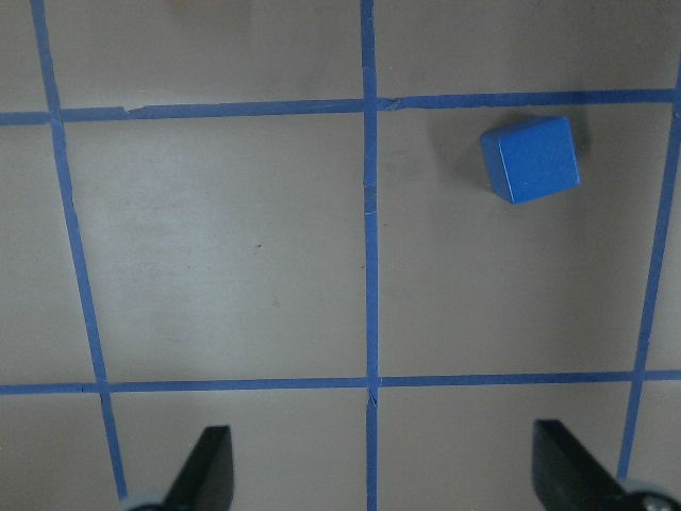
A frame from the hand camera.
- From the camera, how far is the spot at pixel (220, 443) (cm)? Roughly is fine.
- Roughly 13 cm from the viewpoint.
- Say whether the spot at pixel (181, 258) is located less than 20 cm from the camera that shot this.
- no
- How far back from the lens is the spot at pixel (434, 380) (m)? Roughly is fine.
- The camera is 0.45 m from the spot at pixel (434, 380).
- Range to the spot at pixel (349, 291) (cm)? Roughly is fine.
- Estimated at 42 cm.
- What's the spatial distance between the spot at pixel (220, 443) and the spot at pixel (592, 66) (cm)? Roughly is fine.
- I get 38 cm.
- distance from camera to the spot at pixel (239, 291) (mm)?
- 424 mm from the camera.
